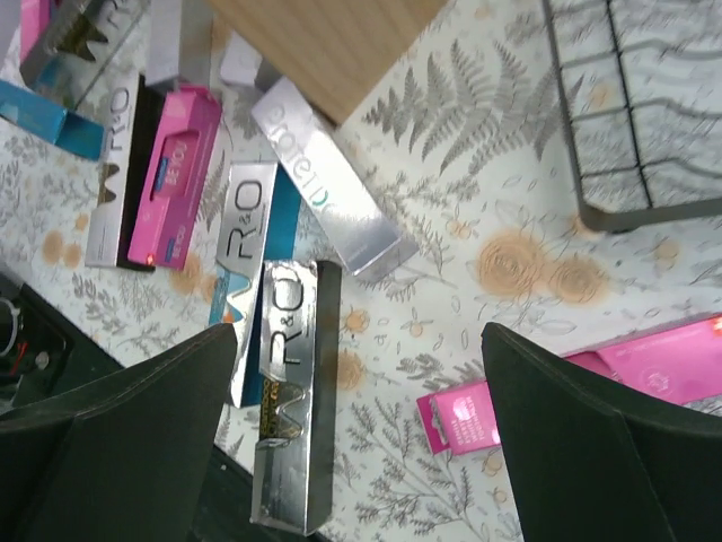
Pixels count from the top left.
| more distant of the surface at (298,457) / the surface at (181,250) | surface at (181,250) |
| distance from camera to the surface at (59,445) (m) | 0.063 |
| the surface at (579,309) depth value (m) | 0.272 |
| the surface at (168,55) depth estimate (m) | 0.402 |
